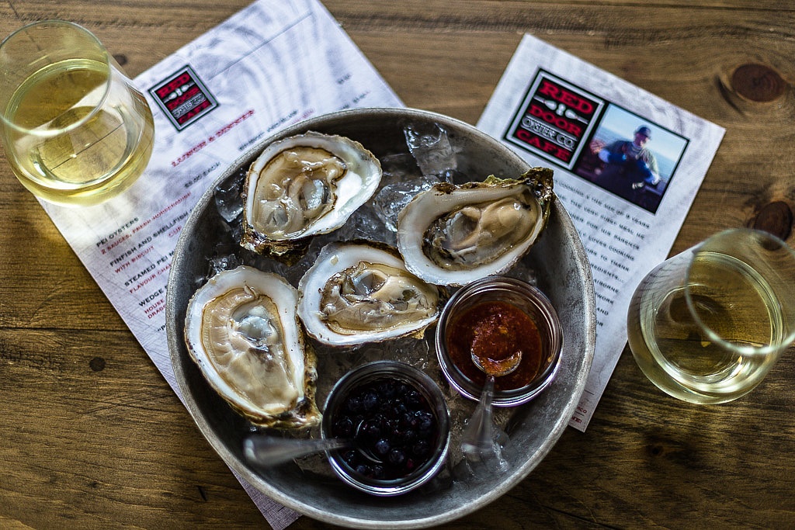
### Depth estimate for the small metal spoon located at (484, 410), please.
48.1 cm

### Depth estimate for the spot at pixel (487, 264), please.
50.6 cm

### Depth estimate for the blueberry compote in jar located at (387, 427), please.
48.7 cm

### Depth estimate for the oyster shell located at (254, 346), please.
49.3 cm

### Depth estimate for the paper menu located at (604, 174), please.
56.9 cm

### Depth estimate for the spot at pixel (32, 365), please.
54.1 cm

